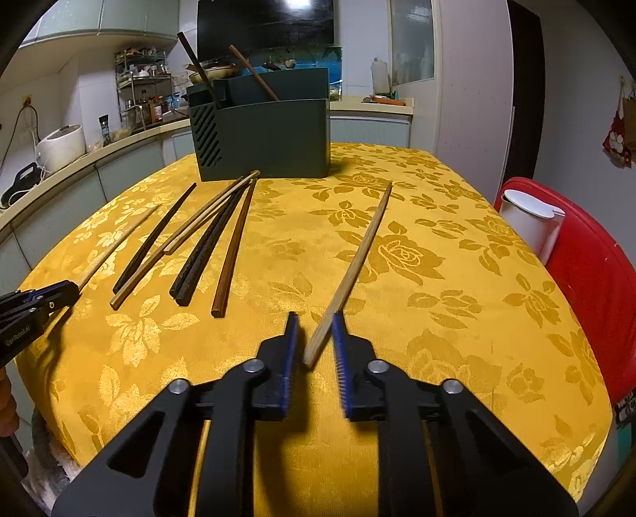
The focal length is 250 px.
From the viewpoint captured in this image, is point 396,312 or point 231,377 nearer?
point 231,377

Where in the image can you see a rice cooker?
(60,143)

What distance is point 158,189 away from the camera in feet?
1.152

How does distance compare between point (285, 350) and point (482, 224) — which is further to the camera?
point (482, 224)

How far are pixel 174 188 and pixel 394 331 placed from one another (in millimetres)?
387

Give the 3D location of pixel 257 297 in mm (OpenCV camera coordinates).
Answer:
(-36, 23, 150)

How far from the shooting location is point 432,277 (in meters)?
0.159

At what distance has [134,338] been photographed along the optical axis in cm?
11.8

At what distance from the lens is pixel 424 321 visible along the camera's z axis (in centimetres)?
13.0

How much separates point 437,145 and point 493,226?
59.4 centimetres

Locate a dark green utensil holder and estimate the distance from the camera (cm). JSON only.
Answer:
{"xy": [262, 131], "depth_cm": 29.6}

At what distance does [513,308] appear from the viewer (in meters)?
0.129

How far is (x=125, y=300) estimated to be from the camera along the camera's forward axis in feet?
0.473

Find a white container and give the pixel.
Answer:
(529, 222)

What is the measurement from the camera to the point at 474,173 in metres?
0.697

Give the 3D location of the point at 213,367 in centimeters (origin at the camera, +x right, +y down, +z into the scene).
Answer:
(-5.2, 5.4, 10.9)

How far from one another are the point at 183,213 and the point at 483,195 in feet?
3.091

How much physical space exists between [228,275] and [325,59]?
1555 mm

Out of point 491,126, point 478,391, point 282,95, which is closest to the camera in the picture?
point 478,391

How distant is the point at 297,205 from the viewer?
25.6cm
